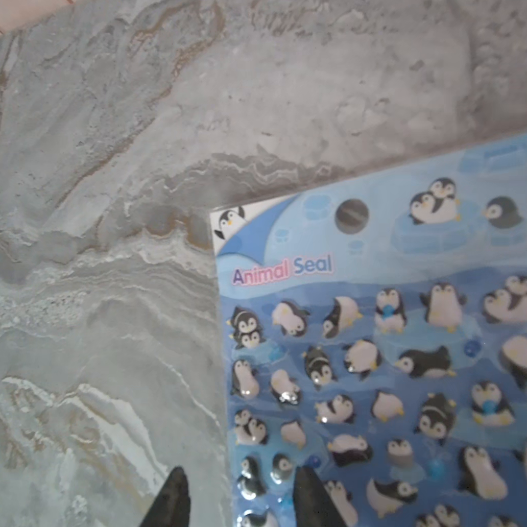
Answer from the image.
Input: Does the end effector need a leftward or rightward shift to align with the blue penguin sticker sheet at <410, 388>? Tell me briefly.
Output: Hmm, right.
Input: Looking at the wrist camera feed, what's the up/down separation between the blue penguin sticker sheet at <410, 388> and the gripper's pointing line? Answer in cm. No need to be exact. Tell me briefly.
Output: About 2 centimeters up.
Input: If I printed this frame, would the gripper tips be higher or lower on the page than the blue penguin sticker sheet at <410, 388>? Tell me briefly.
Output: The gripper tips are lower in the frame.
